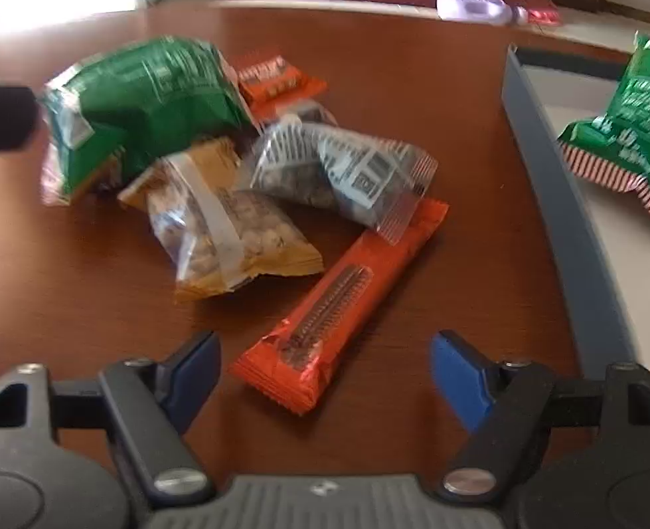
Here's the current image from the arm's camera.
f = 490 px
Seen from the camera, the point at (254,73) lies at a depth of 29.8 cm.
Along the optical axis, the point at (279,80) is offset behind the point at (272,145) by 8.1 cm.
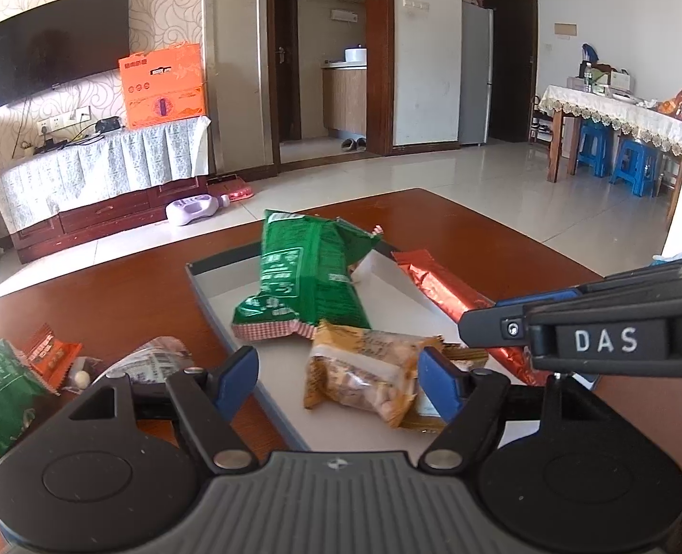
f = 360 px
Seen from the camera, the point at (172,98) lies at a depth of 145.5 cm.
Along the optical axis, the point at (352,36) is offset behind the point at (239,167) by 114.5 cm.
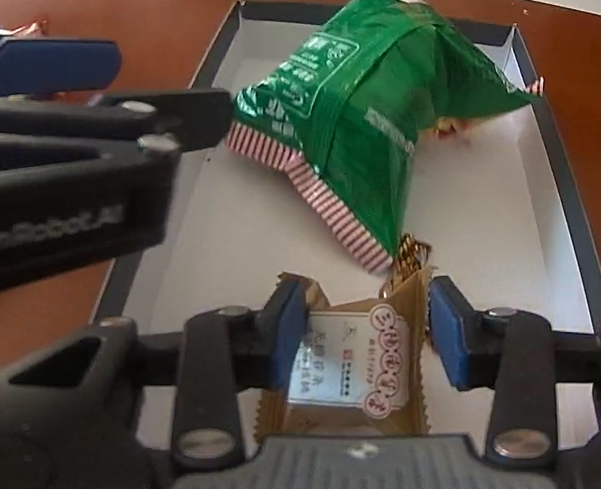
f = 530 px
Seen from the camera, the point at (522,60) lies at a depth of 28.0 cm.
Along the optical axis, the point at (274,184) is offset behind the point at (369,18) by 3.5 cm.
